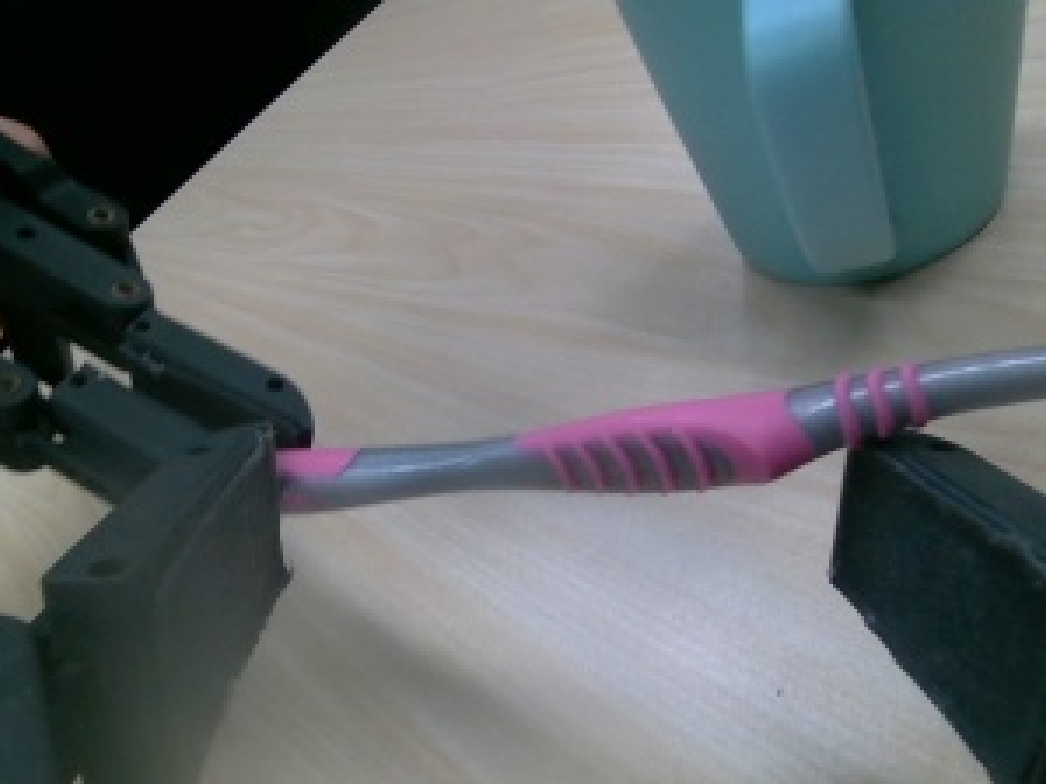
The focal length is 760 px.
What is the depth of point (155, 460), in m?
0.124
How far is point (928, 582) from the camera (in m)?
0.077
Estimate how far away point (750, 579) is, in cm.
16.0
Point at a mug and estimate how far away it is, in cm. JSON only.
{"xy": [837, 99], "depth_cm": 12.6}
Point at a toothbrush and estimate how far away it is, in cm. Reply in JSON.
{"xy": [722, 442], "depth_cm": 8.7}
